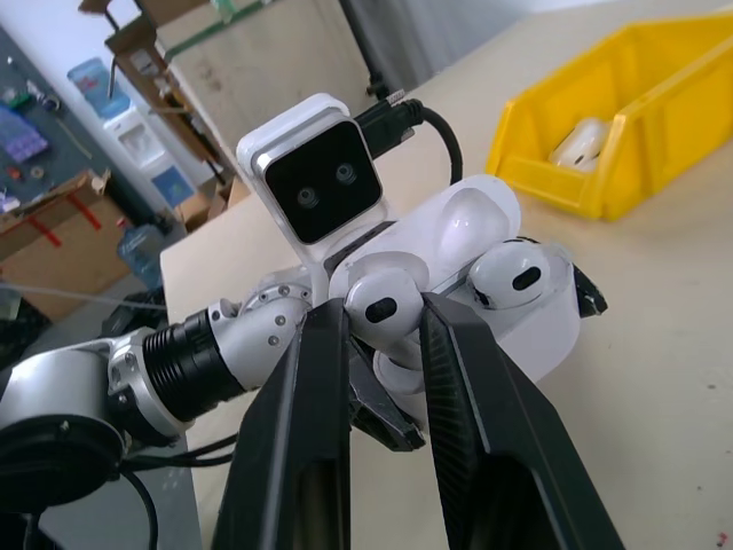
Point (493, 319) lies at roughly 12.5 centimetres from the camera.
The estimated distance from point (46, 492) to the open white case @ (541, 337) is 24.3 centimetres.
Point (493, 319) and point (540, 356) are 1.8 centimetres apart.
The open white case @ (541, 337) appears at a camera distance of 12.6 centimetres.
